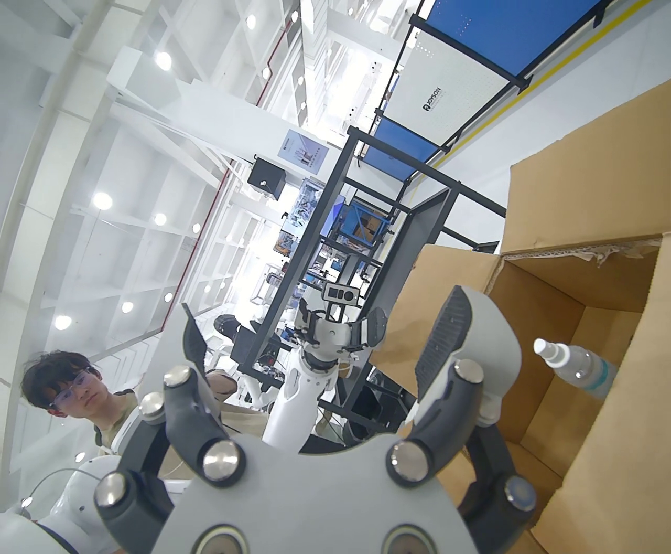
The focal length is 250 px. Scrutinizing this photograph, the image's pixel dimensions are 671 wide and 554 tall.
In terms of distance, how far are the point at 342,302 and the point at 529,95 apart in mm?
2599

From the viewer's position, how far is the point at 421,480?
5.3cm

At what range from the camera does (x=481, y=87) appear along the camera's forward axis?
6.905 ft

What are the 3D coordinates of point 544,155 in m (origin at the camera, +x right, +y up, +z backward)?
(0.248, 0.146, -0.268)

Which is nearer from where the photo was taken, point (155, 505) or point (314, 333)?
point (155, 505)

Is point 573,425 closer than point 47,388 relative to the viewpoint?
Yes

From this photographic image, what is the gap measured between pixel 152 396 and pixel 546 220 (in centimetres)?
36.0

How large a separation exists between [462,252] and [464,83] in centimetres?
272.0

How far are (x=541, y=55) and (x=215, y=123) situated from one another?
12.480ft

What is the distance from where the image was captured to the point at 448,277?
0.359 m

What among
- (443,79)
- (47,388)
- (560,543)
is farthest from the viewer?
(443,79)

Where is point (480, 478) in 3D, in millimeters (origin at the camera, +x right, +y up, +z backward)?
(45, -57, -71)

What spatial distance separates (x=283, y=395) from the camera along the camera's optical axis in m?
0.482

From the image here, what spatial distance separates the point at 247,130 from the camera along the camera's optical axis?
3585mm

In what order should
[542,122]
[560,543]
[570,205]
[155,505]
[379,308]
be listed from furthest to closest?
1. [542,122]
2. [379,308]
3. [570,205]
4. [560,543]
5. [155,505]

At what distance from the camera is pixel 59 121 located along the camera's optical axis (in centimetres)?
254.2

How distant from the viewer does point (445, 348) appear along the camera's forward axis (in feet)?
0.275

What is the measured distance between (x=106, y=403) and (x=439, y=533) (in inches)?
43.29

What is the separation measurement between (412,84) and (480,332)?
10.185 ft

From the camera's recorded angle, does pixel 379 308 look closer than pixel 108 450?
Yes

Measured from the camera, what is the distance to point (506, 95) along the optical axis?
213.4cm

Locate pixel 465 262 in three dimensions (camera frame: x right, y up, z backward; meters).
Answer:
(0.194, 0.026, -0.351)

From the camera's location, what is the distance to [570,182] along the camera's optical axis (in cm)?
23.6
